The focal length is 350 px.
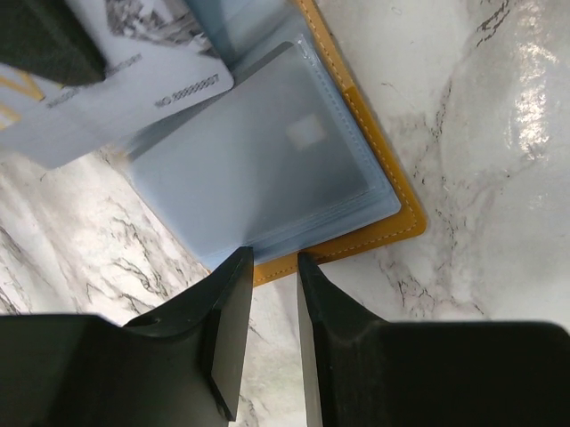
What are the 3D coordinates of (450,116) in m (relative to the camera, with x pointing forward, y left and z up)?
(0.110, -0.052, 0.032)

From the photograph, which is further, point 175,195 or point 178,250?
point 178,250

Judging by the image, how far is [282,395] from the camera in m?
0.211

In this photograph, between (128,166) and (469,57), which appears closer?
(469,57)

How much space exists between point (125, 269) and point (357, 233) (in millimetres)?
137

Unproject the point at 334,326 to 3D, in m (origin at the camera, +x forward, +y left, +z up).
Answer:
(0.071, -0.010, -0.022)

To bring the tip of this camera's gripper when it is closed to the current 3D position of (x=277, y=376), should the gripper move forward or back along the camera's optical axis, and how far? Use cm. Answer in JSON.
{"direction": "forward", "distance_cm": 5.4}

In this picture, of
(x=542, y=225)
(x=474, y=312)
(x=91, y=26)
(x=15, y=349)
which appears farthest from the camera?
(x=474, y=312)

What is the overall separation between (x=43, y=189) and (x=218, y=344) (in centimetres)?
16.1

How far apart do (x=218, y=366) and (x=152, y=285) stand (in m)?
0.129

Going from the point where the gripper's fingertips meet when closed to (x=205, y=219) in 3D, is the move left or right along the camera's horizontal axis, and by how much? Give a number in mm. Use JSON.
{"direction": "left", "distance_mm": 29}

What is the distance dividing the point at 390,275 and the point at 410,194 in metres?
0.039

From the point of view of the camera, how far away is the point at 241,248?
5.76 inches

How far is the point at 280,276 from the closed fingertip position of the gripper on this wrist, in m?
0.015

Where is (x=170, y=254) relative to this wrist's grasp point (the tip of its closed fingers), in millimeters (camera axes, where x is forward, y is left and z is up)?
(31, 54, 0)

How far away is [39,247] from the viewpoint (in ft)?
0.698

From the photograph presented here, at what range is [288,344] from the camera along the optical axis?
0.613 ft

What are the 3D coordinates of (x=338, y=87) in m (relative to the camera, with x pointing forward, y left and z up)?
(0.113, -0.017, 0.042)

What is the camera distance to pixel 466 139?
0.112 meters

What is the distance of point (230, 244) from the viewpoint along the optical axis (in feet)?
0.502

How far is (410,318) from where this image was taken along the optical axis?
15.4 centimetres

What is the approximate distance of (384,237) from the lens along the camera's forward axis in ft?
0.443

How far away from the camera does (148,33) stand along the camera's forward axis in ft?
0.319

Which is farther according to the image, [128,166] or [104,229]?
[104,229]

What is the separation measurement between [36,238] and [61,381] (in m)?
0.221

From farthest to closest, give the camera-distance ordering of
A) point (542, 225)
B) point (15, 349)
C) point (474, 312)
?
point (474, 312) > point (542, 225) > point (15, 349)
